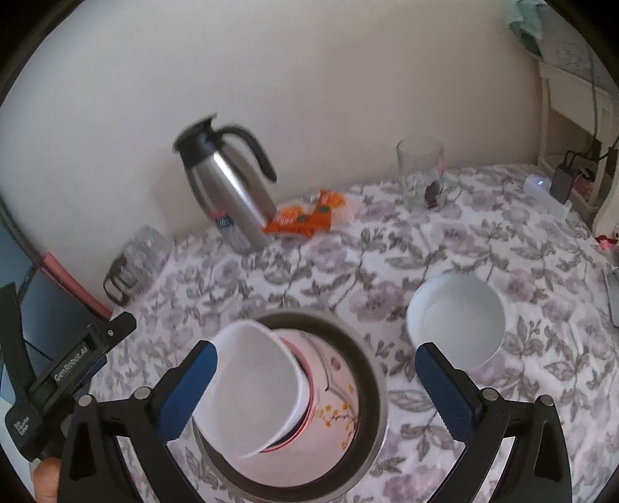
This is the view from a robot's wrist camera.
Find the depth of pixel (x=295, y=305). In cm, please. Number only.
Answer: 35.7
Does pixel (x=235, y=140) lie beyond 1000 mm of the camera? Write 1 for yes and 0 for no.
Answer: 0
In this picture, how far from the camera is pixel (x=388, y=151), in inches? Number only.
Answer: 17.8
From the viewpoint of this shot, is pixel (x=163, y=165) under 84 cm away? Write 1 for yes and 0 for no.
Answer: 1
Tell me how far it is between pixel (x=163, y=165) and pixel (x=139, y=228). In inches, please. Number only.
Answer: 11.2
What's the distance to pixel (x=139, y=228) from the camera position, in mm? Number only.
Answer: 637
